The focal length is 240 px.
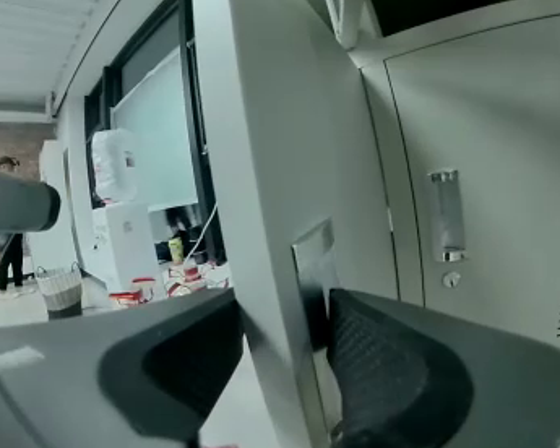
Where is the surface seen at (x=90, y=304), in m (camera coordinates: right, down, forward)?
(-1.815, 0.850, 2.074)

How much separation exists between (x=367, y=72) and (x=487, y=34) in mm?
148

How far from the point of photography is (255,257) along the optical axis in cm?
8.8

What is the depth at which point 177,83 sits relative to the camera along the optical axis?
1.60 meters

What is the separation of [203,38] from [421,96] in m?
0.25

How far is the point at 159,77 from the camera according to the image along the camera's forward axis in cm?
173.2

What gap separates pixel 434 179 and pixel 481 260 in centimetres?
11.1

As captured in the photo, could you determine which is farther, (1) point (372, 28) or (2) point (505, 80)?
(1) point (372, 28)

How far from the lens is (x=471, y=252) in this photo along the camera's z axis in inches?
9.53

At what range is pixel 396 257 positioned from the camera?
0.29 meters

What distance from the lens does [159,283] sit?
914 mm

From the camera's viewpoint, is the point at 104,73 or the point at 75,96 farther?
the point at 75,96

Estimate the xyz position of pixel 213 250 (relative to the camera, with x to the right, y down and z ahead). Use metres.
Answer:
(-0.418, 0.175, 1.548)

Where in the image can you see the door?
(260, 166)

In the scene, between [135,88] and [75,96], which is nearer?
[135,88]

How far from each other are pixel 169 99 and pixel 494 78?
205.6cm

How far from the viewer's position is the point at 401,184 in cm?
26.8

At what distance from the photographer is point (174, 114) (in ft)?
5.54
